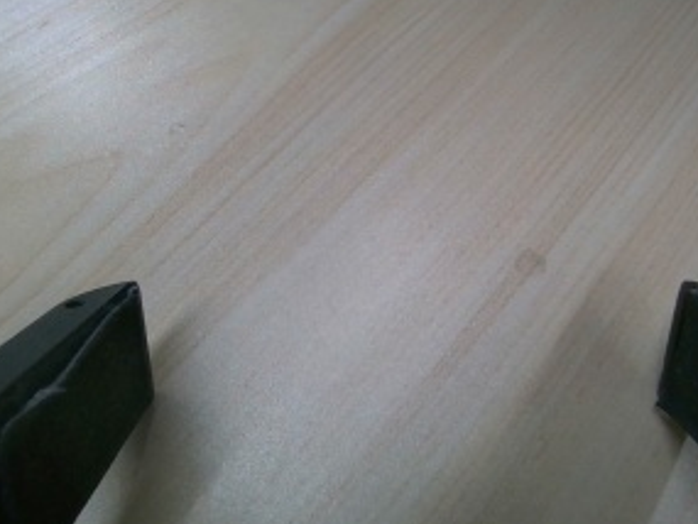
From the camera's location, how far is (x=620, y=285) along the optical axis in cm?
10.9

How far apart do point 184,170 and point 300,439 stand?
66 millimetres

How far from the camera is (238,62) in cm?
13.7

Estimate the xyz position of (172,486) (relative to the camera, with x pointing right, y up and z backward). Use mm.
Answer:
(-30, -39, -91)

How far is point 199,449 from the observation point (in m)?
0.094

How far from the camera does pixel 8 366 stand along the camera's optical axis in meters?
0.060

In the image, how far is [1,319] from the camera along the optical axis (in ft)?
0.344

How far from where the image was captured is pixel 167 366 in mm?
101

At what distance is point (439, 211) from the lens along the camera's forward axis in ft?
0.382

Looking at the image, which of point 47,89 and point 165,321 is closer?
point 165,321

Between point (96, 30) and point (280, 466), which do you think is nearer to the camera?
point (280, 466)

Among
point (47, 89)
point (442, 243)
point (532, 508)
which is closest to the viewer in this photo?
point (532, 508)

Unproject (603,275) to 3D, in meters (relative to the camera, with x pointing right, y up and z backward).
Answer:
(0.053, -0.003, -0.110)

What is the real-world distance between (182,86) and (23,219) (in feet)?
0.160

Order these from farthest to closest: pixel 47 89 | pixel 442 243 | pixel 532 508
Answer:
1. pixel 47 89
2. pixel 442 243
3. pixel 532 508

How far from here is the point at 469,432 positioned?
0.095 metres

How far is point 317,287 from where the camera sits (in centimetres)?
10.8

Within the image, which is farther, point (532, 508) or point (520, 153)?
point (520, 153)

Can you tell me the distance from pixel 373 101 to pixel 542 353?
7.1 cm

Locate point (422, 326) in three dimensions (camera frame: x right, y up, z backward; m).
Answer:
(0.014, -0.013, -0.105)

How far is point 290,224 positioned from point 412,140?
3.6cm

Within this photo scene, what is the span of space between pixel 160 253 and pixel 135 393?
3.8 cm
